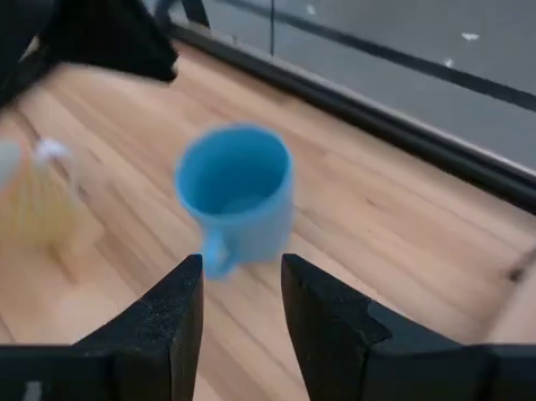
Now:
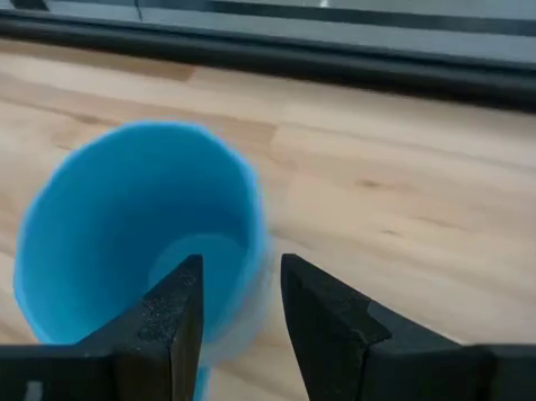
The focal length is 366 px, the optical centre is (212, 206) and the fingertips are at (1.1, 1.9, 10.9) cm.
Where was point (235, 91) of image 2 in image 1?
[308, 120]
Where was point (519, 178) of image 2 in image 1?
[459, 225]
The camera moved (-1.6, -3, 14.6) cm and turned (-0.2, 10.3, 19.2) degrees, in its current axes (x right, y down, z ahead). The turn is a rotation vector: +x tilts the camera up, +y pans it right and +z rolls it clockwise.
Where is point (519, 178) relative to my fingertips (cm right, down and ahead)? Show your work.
In image 1: (459, 225)
Lens distortion: small
Corrected for the turn = (459, 225) rotated by (0.2, -10.3, -19.2) degrees = (367, 158)
Disparity in x = 367 - 519 = -152 px
Pixels from centre = 367 - 212 = 155 px
Depth = (focal length * move right - pixels from centre * move ahead) / disparity = (366 * (-1.6) - 155 * 14.6) / (-152) = (-585.6 - 2263) / (-152) = -2848.6 / (-152) = 18.7 cm
Right of the camera ~ 15.9 cm
Down from the camera ~ -1.4 cm
From the fingertips = (right, down, depth) - fingertips = (15.9, -1.4, 18.7) - (1.1, 1.9, 10.9) = (14.8, -3.3, 7.8) cm
Would closing now pinch that exact spot? no
